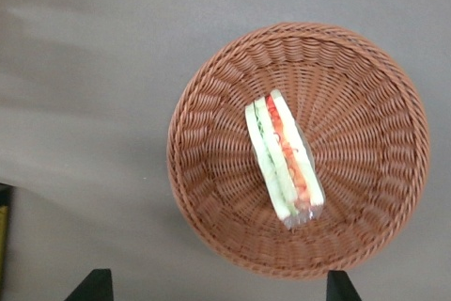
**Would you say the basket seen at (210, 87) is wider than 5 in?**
yes

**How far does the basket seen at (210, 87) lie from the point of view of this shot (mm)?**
Measured from the camera, the basket seen at (210, 87) is 412 mm away.

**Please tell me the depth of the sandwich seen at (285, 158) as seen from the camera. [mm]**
The z-distance from the camera to the sandwich seen at (285, 158) is 369 mm.

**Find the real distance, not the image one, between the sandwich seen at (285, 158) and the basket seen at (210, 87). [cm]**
The basket seen at (210, 87) lies at a distance from the sandwich seen at (285, 158) of about 12.0 cm.

